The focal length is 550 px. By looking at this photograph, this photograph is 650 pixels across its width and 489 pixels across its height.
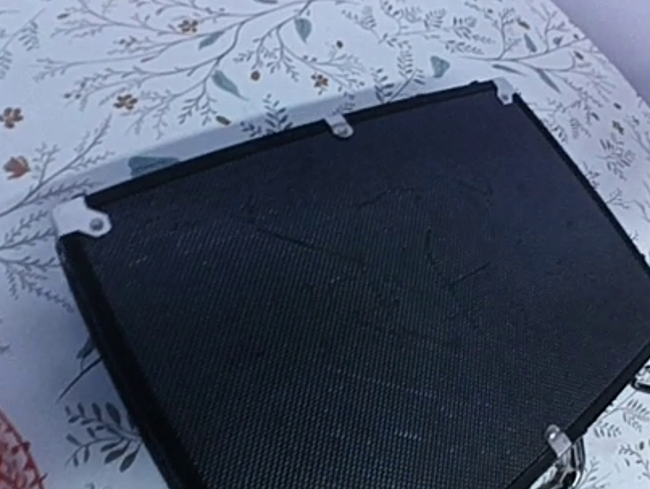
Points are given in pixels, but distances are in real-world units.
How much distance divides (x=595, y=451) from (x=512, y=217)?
0.161 m

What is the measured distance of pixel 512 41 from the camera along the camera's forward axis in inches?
19.85

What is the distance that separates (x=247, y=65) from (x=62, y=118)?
0.134 metres

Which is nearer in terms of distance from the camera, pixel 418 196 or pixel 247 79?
pixel 418 196

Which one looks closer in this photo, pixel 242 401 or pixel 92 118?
pixel 242 401

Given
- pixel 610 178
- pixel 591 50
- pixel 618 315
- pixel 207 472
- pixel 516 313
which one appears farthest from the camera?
pixel 591 50

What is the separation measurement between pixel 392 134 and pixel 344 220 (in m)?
0.067

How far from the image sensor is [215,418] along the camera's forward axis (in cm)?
18.9

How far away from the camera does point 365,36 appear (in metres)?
0.430

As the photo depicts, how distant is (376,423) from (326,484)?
0.105 ft

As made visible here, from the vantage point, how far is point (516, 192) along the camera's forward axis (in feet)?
0.974

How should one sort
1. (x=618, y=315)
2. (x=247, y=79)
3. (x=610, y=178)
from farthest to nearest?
1. (x=610, y=178)
2. (x=247, y=79)
3. (x=618, y=315)

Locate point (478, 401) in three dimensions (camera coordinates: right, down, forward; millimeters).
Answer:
(66, 67, 223)

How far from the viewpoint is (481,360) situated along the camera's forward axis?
23.4 cm

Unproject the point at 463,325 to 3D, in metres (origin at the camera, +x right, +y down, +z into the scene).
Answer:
(0.062, 0.036, 0.241)

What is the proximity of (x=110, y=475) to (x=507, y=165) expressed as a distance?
266 mm

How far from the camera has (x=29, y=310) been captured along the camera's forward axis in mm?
246

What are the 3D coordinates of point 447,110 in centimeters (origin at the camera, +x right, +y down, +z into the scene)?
(7.1, -8.0, 31.3)

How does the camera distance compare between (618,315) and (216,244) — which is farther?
(618,315)

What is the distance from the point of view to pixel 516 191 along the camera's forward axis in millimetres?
298

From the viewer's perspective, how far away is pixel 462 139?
304 mm

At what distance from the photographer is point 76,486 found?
0.213m

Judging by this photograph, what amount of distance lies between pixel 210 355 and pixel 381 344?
2.78 inches
